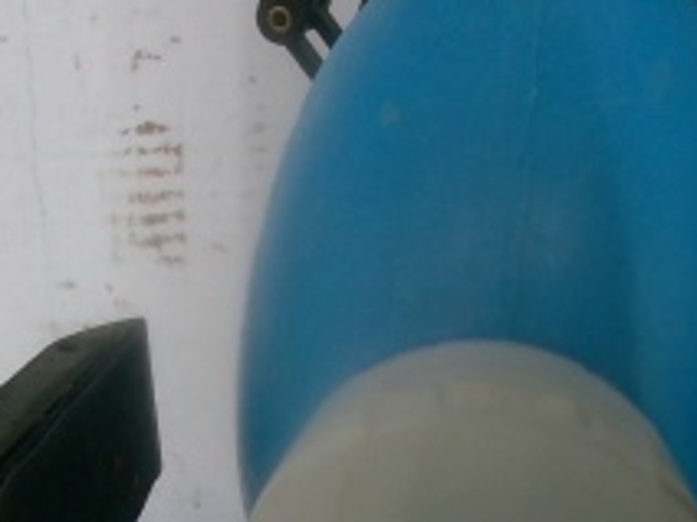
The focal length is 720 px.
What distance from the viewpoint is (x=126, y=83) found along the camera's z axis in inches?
14.33

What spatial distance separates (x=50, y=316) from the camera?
0.386m

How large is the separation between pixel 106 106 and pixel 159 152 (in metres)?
0.034

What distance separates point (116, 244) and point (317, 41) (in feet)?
0.691

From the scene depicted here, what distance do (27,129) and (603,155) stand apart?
14.05 inches

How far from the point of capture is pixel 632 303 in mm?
72

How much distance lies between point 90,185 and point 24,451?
12.84 inches

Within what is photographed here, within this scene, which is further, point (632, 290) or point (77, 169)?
point (77, 169)

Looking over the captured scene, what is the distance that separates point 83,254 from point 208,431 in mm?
115

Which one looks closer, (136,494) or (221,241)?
(136,494)

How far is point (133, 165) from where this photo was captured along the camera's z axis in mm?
369

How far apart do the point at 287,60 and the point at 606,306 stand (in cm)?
30.6

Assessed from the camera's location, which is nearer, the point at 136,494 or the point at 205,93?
the point at 136,494

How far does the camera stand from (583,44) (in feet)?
0.259

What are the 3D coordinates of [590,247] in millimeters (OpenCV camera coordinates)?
(25, -1, 73)

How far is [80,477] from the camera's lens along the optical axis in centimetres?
7.8

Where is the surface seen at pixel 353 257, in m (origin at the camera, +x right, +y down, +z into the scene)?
(0.001, 0.000, 0.078)

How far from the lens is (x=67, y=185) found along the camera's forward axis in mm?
374

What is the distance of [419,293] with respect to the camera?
74 mm

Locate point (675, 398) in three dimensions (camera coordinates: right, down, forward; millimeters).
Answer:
(34, 14, 72)

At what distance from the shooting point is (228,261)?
371 mm
